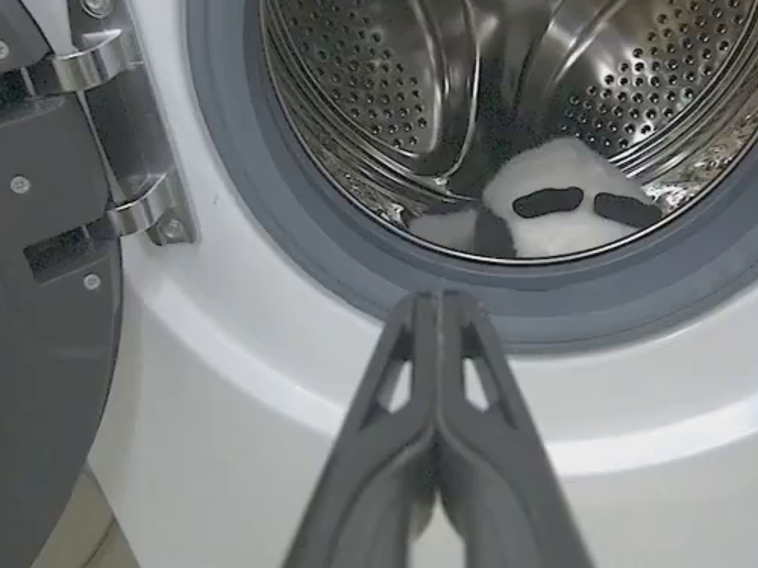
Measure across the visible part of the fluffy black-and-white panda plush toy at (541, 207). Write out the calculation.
Actual span ≈ 14.6 cm
Endpoints: (446, 248), (622, 174)
Span in pixels = √((622 - 446)² + (248 - 174)²) = 191 px
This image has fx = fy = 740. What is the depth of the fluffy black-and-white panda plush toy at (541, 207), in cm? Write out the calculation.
Depth = focal length · actual span / span in pixels = 740 · 14.6 / 191 = 56.6 cm
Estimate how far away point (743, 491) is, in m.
0.464
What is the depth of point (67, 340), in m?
0.357
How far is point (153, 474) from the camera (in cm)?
48.9
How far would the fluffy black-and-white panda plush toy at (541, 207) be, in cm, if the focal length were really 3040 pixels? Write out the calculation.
Depth = focal length · actual span / span in pixels = 3040 · 14.6 / 191 = 232.4 cm
